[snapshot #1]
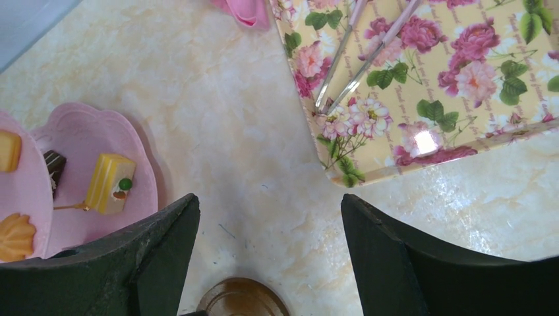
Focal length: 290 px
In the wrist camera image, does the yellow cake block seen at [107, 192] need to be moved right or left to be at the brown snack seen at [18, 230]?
Left.
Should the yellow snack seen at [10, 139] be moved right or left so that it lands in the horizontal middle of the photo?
Right.
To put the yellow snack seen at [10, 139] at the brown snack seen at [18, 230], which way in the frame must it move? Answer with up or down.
Down.
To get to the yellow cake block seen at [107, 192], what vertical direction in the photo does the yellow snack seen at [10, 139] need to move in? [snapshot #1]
Down.
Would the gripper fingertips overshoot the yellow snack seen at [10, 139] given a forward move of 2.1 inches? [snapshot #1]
No.
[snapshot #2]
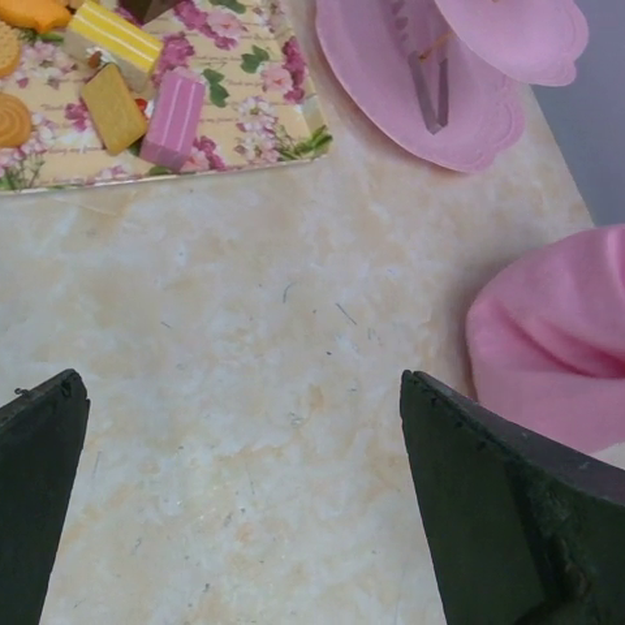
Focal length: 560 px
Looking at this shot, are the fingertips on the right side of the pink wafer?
Yes.
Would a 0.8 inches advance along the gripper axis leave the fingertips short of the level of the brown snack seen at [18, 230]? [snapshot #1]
Yes.
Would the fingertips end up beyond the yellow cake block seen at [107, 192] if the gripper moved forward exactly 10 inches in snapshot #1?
Yes.
